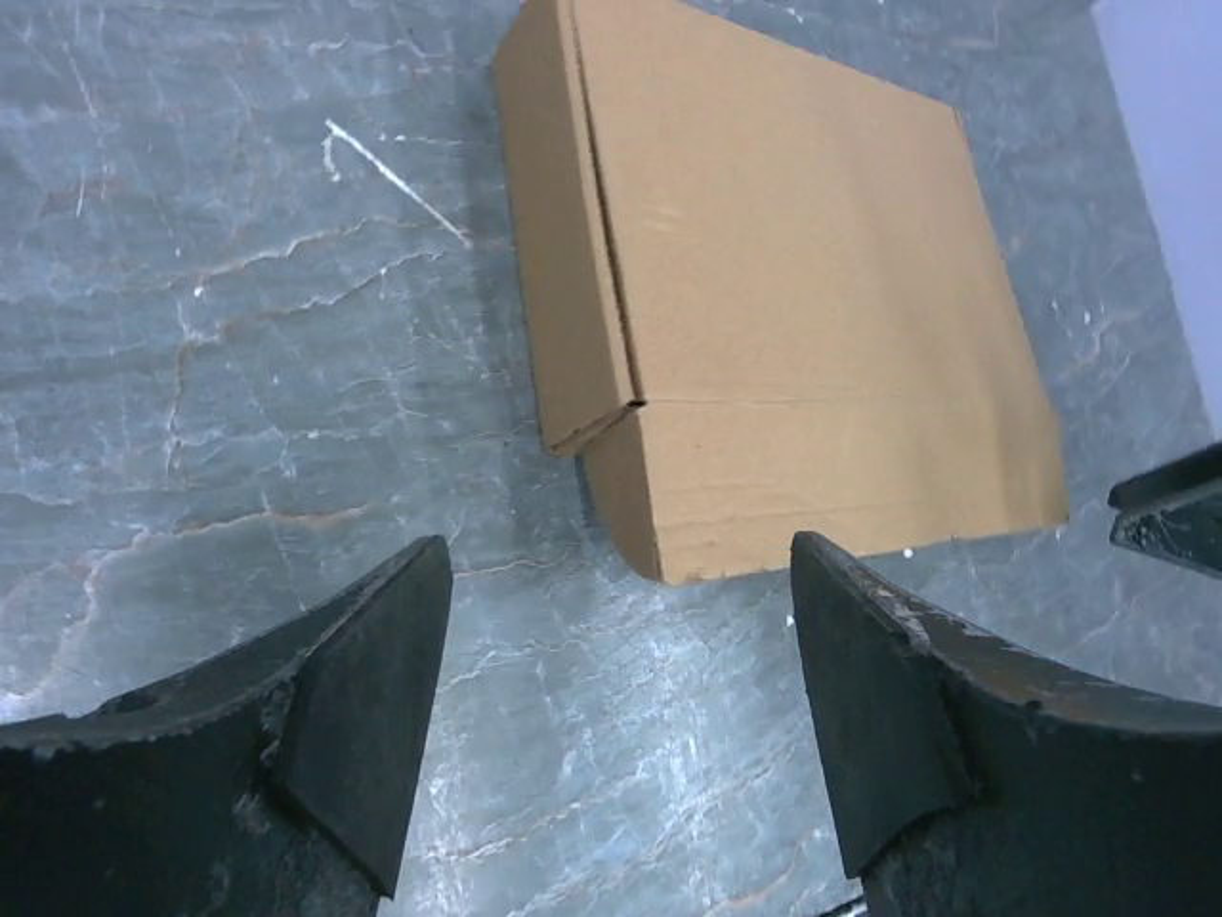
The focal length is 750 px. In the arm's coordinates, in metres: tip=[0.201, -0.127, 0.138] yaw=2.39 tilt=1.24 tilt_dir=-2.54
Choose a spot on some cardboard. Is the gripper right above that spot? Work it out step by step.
Cardboard: at (778, 339)
Going straight down, the gripper lands at: (413, 609)
Error right in the picture: about 0.112 m
Error up in the picture: about 0.100 m
Picture right, in the arm's axes = (cos(yaw), sin(yaw)) = (cos(2.39), sin(2.39)) = (-0.731, 0.683)
Picture up, in the arm's axes = (-sin(yaw), cos(yaw)) = (-0.683, -0.731)
Move = error right * picture right + error up * picture up = 0.112 * (-0.731, 0.683) + 0.100 * (-0.683, -0.731) = (-0.150, 0.003) m
Goal = tip + move = (0.201, -0.127) + (-0.150, 0.003) = (0.051, -0.124) m
Distance to move = sqrt((-0.150)^2 + 0.003^2) = 0.150 m
Lined up (within 0.02 m)? 0.150 >= 0.02, so no
